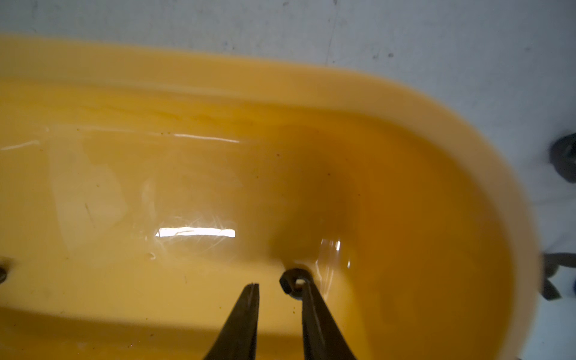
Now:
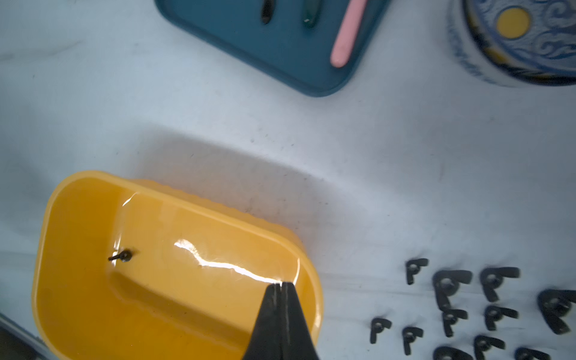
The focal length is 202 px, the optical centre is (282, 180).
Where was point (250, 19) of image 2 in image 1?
out of view
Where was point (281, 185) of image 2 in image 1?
[281, 30]
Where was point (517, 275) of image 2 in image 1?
out of view
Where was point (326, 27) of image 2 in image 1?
out of view
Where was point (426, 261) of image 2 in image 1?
out of view
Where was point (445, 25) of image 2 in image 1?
out of view
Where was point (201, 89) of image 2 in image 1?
out of view
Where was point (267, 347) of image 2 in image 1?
on the gripper
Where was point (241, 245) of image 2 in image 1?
[222, 189]
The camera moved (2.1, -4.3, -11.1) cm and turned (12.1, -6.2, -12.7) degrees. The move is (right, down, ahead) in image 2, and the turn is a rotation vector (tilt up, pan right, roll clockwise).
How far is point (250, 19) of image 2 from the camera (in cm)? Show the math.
Match in image 1: out of view, so can't triangulate
Depth by eye ≈ 20.4 cm
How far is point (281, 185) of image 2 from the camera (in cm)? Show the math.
Match in image 1: (281, 30)
Lens distortion: small, but non-square pixels can throw off triangulation
Depth by eye ≈ 20.6 cm
